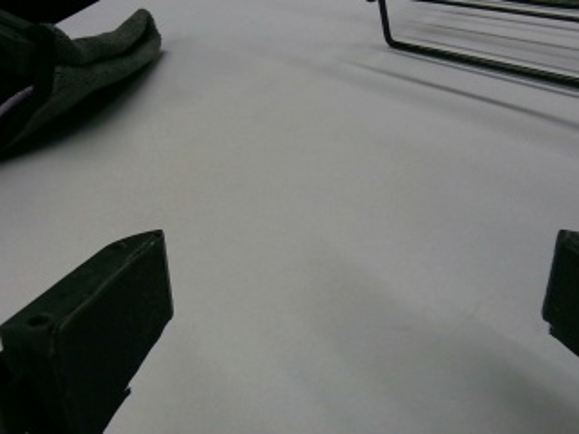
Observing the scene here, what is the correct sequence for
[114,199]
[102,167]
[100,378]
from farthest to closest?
1. [102,167]
2. [114,199]
3. [100,378]

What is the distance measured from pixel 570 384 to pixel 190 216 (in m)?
0.172

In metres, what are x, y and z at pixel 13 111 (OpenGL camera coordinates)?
(-0.179, 0.069, -0.269)

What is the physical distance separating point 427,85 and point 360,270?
12.3 cm

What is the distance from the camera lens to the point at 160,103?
0.298m

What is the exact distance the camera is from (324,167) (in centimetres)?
19.8

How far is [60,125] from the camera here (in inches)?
12.73

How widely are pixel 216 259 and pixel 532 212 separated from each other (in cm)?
13.4

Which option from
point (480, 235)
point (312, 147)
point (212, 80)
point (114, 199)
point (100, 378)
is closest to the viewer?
point (100, 378)

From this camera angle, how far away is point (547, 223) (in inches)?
5.56

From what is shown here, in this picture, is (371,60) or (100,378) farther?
(371,60)

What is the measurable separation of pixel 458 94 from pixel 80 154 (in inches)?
9.81

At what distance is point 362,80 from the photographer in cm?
23.7

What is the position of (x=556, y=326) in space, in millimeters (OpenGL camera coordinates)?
(60, -25, -84)

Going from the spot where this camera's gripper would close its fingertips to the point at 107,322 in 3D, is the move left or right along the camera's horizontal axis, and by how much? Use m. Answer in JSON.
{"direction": "left", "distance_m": 0.049}

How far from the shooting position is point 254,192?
20.2 cm

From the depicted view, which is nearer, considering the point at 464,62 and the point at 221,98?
the point at 464,62

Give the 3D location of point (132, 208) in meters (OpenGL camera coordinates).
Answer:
(-0.086, 0.005, -0.224)

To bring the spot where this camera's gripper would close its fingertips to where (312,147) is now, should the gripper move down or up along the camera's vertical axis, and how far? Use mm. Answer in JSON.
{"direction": "up", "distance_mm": 46}

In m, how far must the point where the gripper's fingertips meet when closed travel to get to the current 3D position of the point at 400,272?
0.046

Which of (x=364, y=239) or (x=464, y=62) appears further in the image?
(x=464, y=62)

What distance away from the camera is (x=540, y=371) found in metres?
0.112

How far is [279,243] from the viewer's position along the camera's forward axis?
176mm

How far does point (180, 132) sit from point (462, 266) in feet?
0.640

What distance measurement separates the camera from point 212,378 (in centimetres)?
14.4

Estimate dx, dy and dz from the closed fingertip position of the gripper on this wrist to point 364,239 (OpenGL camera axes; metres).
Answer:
(0.014, -0.001, -0.051)

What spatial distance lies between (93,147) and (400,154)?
0.215 metres
